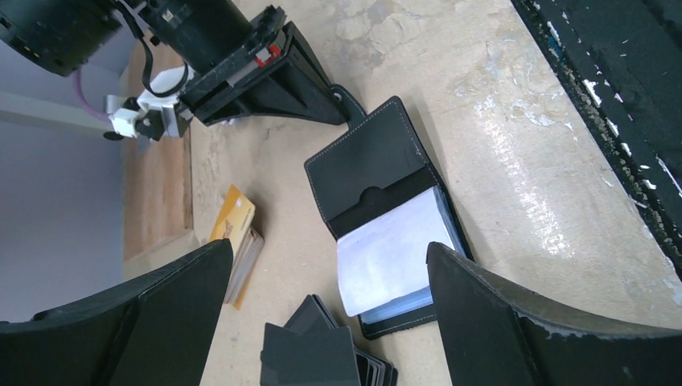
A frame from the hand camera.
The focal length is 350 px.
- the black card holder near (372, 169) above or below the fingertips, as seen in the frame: above
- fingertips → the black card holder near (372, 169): 13cm
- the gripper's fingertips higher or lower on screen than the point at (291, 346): higher
